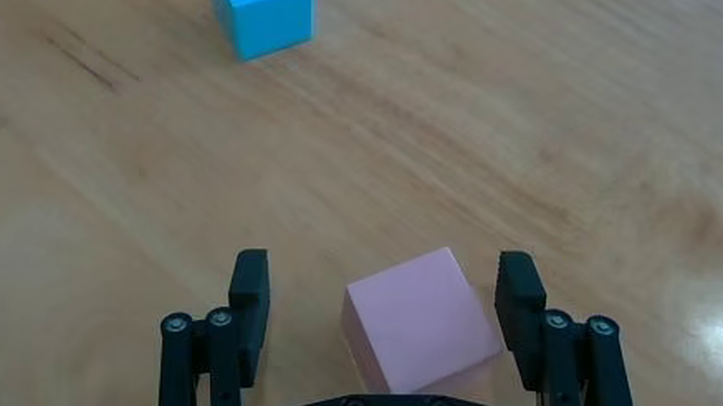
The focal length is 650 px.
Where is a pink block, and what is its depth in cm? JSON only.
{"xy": [419, 328], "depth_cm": 15.7}
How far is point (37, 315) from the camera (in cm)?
18.6
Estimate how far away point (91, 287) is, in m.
0.191
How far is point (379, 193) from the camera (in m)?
0.214
